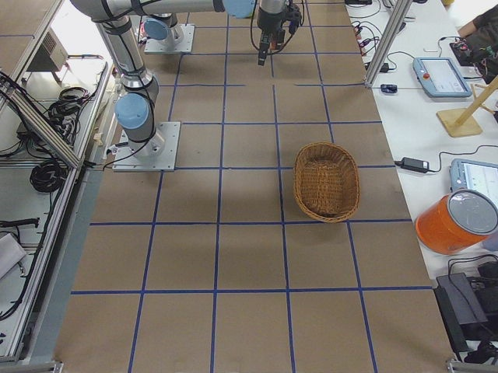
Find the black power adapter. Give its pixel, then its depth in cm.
(405, 162), 126.3 cm
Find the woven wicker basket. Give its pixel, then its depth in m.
(327, 182), 1.126 m
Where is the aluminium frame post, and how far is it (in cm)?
(399, 16), 110.1 cm
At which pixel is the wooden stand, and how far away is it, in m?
(461, 122), 1.366 m
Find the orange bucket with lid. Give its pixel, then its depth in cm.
(461, 221), 91.9 cm
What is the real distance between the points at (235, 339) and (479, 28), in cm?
232.6
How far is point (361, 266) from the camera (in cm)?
97.9
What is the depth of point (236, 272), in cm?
97.8
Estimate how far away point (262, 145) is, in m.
1.242
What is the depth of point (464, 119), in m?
1.360
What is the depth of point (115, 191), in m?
1.129
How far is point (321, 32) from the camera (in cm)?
163.9
